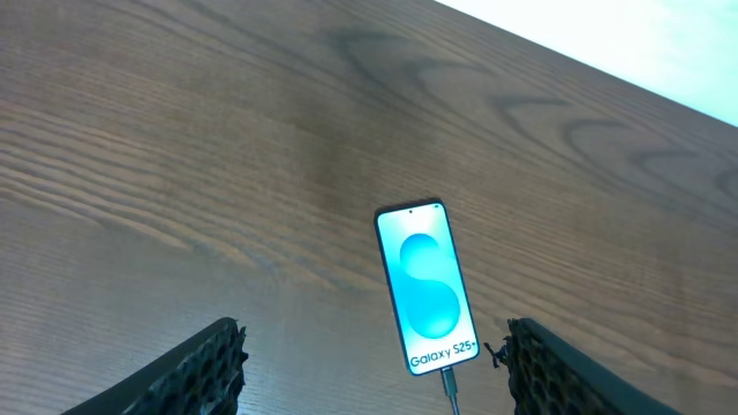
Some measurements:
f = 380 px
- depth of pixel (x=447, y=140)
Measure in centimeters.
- 40.9 centimeters
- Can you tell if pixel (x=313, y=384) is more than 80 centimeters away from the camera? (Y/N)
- N
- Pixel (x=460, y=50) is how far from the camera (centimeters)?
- 43.6 centimeters
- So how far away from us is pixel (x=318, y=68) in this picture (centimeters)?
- 39.1 centimeters
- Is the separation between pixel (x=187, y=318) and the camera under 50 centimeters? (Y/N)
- Y
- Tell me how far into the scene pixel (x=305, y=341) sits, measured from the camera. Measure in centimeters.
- 33.7 centimeters
